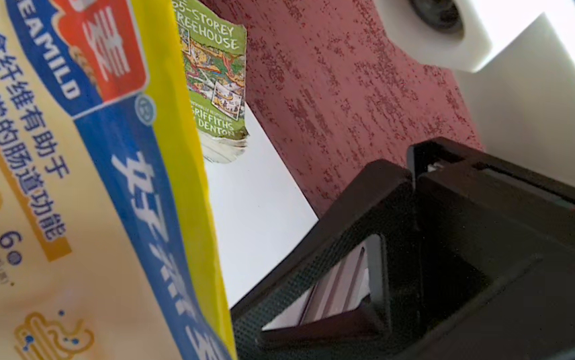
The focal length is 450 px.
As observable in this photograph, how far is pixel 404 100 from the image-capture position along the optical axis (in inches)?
25.40

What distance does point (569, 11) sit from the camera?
102 mm

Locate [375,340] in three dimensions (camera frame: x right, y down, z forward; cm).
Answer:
(2.9, 5.2, 16.8)

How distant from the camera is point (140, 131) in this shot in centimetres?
9.3

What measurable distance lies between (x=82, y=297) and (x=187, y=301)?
28 mm

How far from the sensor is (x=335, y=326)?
0.542 ft

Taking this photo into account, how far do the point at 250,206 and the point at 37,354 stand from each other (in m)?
0.444

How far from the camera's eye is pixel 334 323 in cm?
16.7

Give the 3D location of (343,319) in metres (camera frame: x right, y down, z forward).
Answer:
(0.019, 0.046, 0.170)

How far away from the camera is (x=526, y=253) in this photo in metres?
0.123

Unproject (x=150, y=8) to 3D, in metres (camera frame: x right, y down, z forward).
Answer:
(-0.027, -0.032, 0.085)

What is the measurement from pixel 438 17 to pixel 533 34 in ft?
0.069

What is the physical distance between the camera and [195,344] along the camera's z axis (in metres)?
0.108

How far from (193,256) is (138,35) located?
0.046 meters

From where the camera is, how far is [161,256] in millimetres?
102

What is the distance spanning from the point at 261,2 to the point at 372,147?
0.851 ft

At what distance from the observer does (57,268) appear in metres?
0.108
